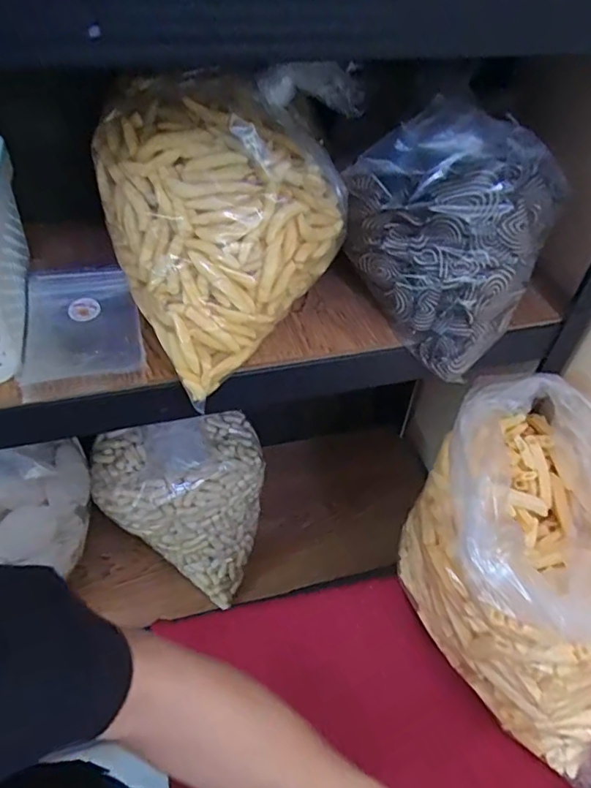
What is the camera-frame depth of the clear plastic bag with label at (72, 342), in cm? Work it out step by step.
Opposite edges: (80, 269), (80, 393)
Actual span parallel to the image plane ≈ 11.7 cm
Span in pixels = 393 − 269 = 124 px
Focal length ≈ 540 px
Distance = focal length × actual span / span in pixels = 540 × 11.7 / 124 = 51.0 cm
